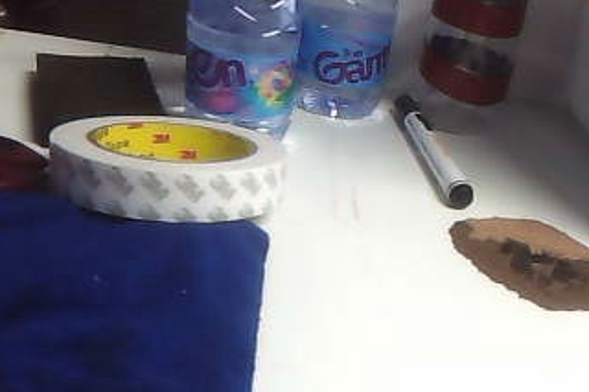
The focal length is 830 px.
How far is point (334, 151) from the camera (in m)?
0.534
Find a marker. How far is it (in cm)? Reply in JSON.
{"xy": [451, 181], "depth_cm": 49.8}
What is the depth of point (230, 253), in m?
0.379
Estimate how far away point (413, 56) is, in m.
0.626
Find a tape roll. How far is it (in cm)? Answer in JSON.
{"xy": [144, 166], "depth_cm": 37.7}
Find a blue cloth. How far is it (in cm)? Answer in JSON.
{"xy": [30, 361], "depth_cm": 28.1}
